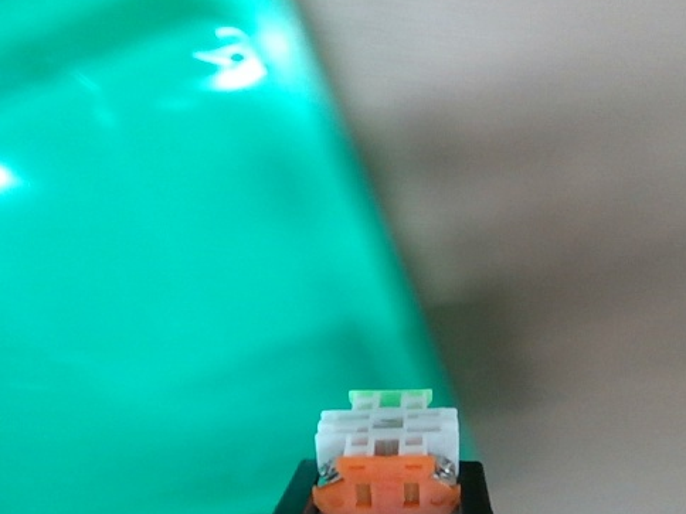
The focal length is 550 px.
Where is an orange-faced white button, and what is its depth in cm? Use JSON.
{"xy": [387, 477], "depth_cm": 13.1}
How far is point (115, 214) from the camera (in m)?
0.234
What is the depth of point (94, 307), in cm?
25.0
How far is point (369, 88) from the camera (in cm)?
21.2
